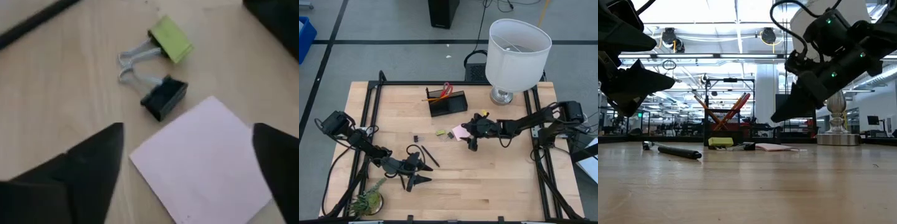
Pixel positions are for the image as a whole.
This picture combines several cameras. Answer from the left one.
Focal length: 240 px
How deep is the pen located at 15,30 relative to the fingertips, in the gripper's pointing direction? Approximately 12.5 cm.
